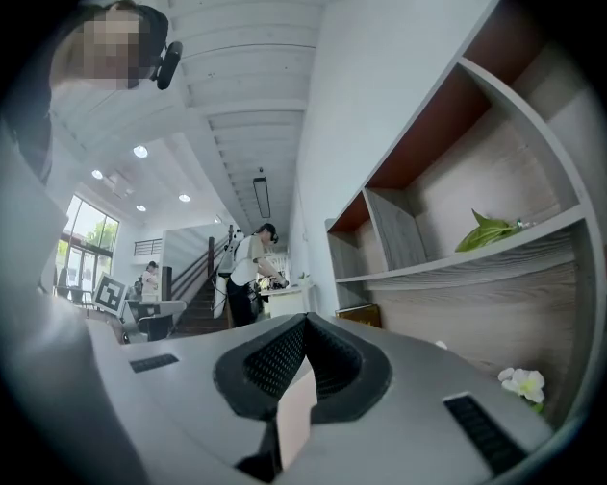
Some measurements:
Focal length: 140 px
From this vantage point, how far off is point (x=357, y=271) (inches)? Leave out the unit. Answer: 22.2
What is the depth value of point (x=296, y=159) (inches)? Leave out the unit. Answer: 80.5
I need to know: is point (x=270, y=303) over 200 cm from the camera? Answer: no
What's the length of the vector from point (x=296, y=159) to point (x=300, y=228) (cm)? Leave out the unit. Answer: 105.5
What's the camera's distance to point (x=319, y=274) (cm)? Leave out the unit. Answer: 131.0
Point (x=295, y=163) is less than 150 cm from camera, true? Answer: no
